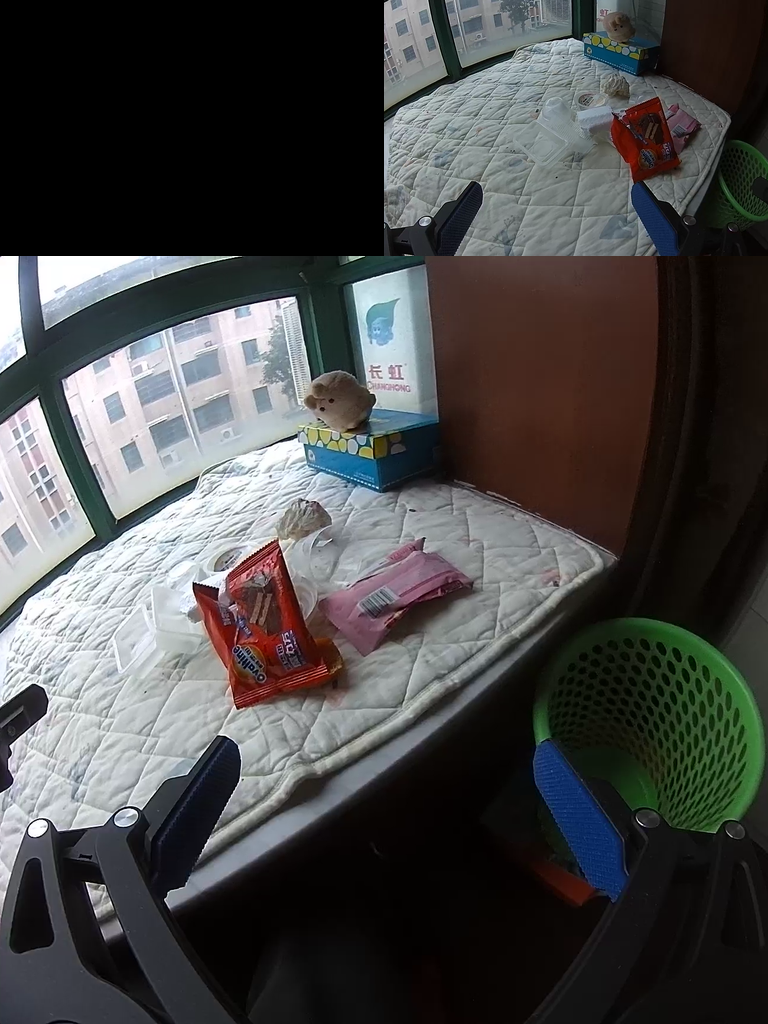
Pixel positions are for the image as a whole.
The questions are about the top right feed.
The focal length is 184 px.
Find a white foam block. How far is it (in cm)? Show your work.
Position in the image: (594, 120)
Opposite edges: (579, 124), (613, 116)
Apparent size = sqrt((613 - 579)^2 + (124 - 116)^2) = 35 px
Physical size ≈ 5.9 cm
Depth = focal length * physical size / apparent size = 184 * 5.9 / 35 = 31.0 cm
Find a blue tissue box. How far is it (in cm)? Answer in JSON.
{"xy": [621, 53], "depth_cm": 48.9}
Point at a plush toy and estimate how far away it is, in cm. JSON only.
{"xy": [617, 26], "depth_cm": 42.5}
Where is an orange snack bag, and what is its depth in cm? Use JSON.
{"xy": [646, 138], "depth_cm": 25.7}
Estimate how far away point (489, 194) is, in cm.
26.0
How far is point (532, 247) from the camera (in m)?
0.198
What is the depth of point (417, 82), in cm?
52.8
